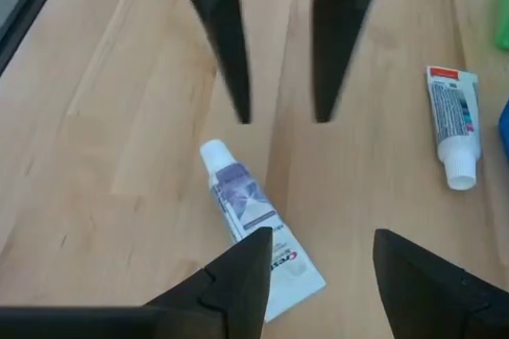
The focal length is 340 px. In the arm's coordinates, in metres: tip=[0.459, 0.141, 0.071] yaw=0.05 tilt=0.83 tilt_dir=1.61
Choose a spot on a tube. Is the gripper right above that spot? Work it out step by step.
Tube: at (452, 82)
Spot straight below the gripper: (315, 285)
Gap right in the picture ≈ 0.099 m
Gap up in the picture ≈ 0.140 m
Picture right, in the arm's axes = (cos(yaw), sin(yaw)) = (cos(0.05), sin(0.05)) = (0.999, 0.050)
Picture up, in the arm's axes = (-sin(yaw), cos(yaw)) = (-0.050, 0.999)
Move = gap right * picture right + gap up * picture up = 0.099 * (0.999, 0.050) + 0.140 * (-0.050, 0.999) = (0.092, 0.145) m
New position = tip + move = (0.459, 0.141) + (0.092, 0.145) = (0.551, 0.286) m
Length of the move = sqrt(0.092^2 + 0.145^2) = 0.172 m
Lined up (within 0.02 m)? 0.172 >= 0.02, so no
